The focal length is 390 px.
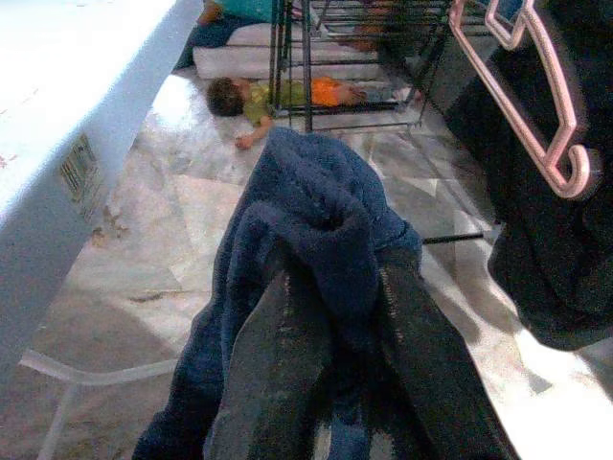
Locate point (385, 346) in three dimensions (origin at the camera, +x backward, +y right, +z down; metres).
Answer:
(-0.063, 0.012, 0.019)

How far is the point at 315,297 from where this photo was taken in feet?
0.224

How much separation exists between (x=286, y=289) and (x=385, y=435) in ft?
0.090

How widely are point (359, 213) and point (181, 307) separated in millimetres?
887

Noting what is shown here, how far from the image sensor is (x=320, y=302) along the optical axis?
0.068 m

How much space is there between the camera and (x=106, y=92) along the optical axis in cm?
21.4

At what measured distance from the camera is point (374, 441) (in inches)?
2.51

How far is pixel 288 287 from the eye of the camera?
0.067 m

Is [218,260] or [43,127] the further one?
[43,127]

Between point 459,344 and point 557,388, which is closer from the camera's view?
point 459,344

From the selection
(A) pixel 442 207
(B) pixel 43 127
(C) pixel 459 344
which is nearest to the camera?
(C) pixel 459 344

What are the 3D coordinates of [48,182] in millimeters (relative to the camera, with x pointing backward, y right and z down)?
(-169, -115, -21)

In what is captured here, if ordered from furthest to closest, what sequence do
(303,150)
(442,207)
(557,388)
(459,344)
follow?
(442,207), (557,388), (303,150), (459,344)

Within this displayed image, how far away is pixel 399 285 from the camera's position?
0.231 ft

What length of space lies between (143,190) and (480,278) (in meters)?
0.966

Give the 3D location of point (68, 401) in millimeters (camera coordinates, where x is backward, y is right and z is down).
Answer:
(-713, -447, 310)

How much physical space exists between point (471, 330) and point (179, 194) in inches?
33.86

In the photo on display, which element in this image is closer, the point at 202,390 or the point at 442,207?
the point at 202,390

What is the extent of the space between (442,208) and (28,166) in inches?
45.40

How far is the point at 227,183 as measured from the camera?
1.201 m

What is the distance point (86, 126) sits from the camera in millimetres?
194

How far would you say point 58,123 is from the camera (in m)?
0.184
